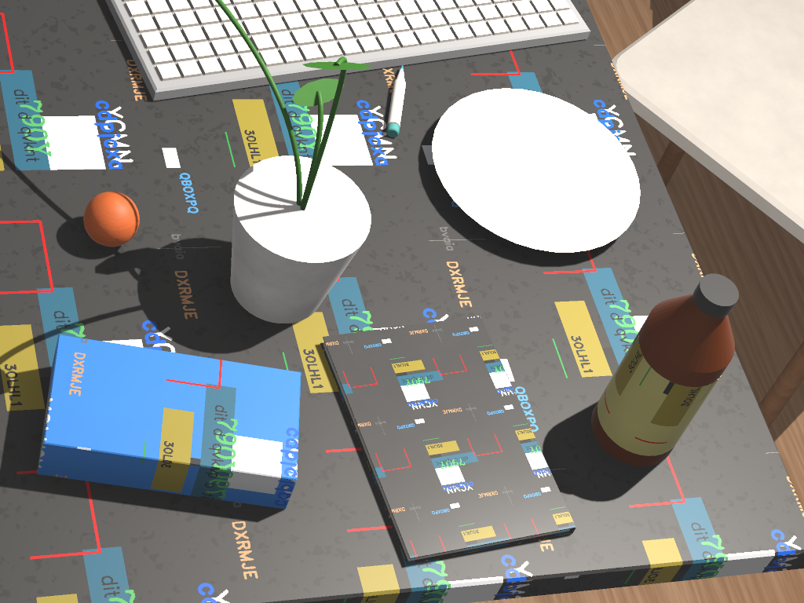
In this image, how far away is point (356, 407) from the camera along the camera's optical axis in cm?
143.8

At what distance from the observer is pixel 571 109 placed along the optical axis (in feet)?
5.562

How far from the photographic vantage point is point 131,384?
1.360 meters

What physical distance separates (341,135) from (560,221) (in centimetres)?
20.0

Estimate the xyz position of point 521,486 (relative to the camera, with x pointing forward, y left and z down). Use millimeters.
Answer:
(1433, -90, 139)

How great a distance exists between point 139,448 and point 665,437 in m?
0.405

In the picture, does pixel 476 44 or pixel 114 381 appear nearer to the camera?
pixel 114 381

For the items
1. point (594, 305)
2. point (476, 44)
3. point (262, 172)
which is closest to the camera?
point (262, 172)

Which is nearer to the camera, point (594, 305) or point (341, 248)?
point (341, 248)

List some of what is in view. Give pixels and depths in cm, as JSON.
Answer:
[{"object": "ball", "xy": [111, 219], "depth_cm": 145.2}, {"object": "pen", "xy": [396, 105], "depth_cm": 164.9}]

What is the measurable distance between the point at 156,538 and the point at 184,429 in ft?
0.256

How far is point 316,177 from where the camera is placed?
1.455 metres

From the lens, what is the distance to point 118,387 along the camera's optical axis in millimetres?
1355

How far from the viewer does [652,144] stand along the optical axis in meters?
2.989

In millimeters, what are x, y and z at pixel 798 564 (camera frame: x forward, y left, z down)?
(1493, -310, 205)

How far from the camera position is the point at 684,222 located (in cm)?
289.9

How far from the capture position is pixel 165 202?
1.527 m

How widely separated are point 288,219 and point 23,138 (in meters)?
0.254
